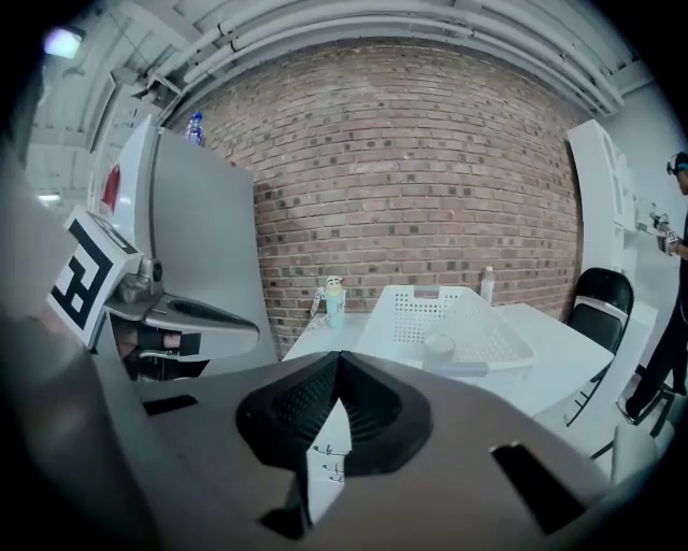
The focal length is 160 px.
[request] How far is the basket at (473, 324) to the pale cup at (440, 348)?
[reply] 4.1 in.
[request] Give the depth of pixel (372, 228) relative to the camera.
[reply] 28.3 in.
[request] How much distance lies between pixel (440, 307) and pixel (372, 228), point to point?
[reply] 17.4 in.
[request] What is the depth value of the basket at (473, 324)?
[reply] 13.3 in.
[request] the pale cup at (440, 348) further from lens than pixel (440, 307)
Reply YES or NO.
[reply] NO.
[request] is pixel (244, 284) more distant from the lens than pixel (326, 407)
Reply YES or NO.
[reply] YES.
[request] From the camera, how far is pixel (475, 177)?
[reply] 22.9 in.
